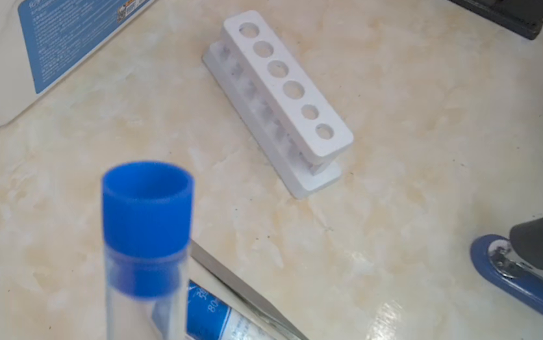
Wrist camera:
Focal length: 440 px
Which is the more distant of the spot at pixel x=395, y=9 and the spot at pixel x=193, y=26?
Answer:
The spot at pixel x=395, y=9 is more distant.
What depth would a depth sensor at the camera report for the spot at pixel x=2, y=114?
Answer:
Around 30.7cm.
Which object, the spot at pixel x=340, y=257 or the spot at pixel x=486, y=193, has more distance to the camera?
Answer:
That would be the spot at pixel x=486, y=193.
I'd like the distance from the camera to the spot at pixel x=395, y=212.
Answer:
Its depth is about 40.4cm.
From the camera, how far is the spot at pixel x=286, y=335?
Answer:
About 32.8cm.
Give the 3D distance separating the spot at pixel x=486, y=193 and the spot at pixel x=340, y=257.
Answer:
Looks like 14.8cm.
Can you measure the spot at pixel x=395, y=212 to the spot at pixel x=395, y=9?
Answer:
I'd say 22.7cm.
